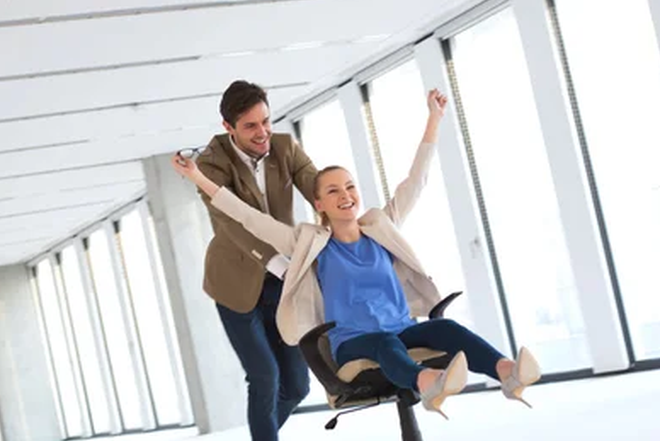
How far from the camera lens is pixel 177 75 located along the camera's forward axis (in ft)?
28.6

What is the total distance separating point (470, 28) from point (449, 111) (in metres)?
0.65

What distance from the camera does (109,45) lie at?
24.4 ft

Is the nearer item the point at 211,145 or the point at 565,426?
the point at 211,145

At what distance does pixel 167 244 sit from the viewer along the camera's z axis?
11908mm

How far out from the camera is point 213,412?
1171cm

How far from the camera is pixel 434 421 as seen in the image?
7.19 m

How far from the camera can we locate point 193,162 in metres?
3.94

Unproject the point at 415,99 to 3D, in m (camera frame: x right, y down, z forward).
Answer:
(0.72, -1.01, 9.94)

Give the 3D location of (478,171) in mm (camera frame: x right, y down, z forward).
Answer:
(1147, -380, 9169)

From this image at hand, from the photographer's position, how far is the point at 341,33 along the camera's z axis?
8.58 m

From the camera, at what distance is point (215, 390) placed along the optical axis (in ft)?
38.6

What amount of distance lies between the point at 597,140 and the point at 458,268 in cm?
225

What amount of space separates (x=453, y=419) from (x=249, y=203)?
3.12 meters

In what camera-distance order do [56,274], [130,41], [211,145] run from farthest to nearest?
[56,274] > [130,41] > [211,145]

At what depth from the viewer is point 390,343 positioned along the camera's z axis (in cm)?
367

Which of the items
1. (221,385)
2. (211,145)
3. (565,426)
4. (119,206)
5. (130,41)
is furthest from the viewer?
(119,206)

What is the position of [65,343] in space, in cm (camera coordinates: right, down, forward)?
(-409, 190, 1852)

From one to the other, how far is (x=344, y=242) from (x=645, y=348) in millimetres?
4371

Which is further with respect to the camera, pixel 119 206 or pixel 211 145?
pixel 119 206

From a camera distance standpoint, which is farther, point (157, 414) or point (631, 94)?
point (157, 414)

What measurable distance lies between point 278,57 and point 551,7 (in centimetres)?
206

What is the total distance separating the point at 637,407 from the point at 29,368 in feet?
48.9
